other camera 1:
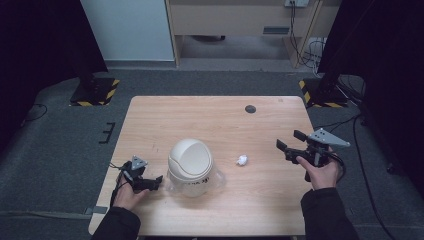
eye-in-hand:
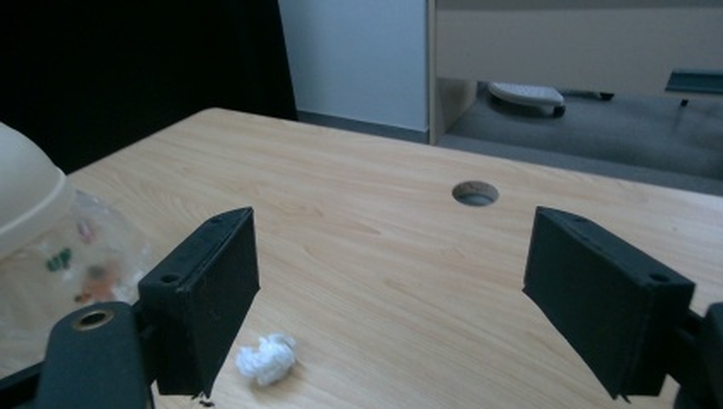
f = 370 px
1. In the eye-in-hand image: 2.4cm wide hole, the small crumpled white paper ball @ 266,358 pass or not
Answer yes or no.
no
